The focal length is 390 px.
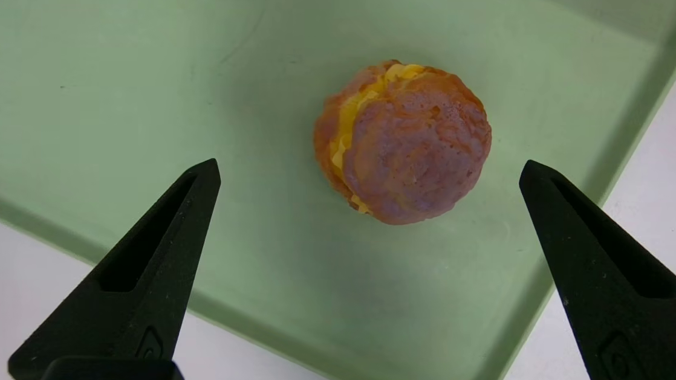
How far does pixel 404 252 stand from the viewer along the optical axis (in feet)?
0.715

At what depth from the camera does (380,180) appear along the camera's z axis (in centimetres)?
16.1

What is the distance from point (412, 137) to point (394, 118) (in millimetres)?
10

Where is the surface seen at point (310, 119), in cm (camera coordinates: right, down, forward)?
(-1.5, -3.8, 21.3)

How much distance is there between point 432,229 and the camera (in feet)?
0.703

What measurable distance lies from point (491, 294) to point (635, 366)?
15.1 centimetres

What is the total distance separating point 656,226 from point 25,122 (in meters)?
0.360

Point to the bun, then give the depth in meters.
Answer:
(404, 142), 0.155 meters

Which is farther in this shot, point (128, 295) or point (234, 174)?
point (234, 174)

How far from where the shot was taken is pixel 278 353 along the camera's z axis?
22.9 centimetres

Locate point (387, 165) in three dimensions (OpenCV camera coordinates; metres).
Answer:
(0.020, -0.010, 0.158)

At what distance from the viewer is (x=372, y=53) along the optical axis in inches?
8.10

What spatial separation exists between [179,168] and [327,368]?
14.4 cm

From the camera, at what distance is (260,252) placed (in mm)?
226

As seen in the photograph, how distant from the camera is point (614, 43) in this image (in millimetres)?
194

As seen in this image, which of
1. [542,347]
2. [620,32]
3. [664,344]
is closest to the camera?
[664,344]

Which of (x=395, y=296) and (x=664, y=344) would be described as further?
(x=395, y=296)

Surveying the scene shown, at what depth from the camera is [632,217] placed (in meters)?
0.206
